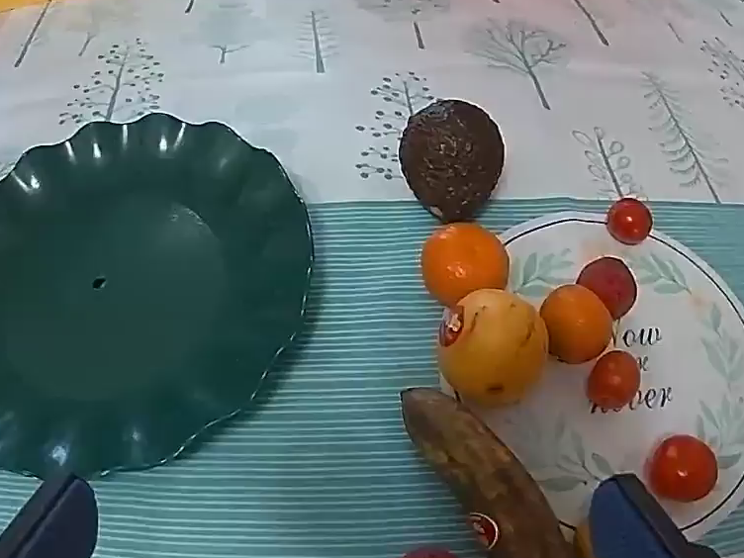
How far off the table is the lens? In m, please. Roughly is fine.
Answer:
The camera is at 0.28 meters.
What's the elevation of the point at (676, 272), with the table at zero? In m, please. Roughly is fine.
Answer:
It's 0.00 meters up.
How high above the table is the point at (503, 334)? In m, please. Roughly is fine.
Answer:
Its height is 0.05 meters.
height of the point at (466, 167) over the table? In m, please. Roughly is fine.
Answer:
It's 0.04 meters up.
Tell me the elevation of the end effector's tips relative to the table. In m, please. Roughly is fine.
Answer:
I'd estimate 0.15 meters.
